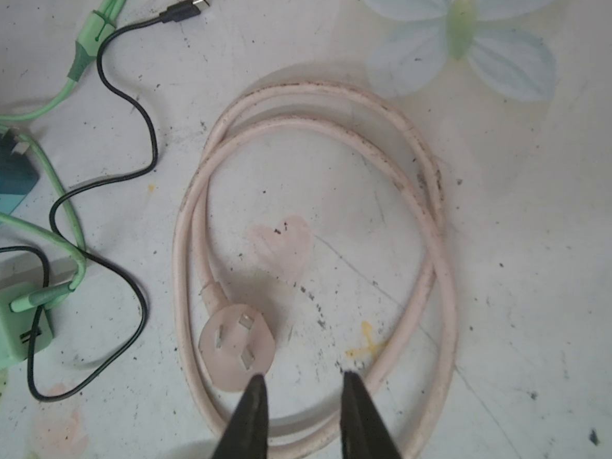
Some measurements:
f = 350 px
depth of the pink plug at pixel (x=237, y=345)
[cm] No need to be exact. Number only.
16
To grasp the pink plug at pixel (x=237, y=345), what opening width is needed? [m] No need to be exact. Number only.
0.03
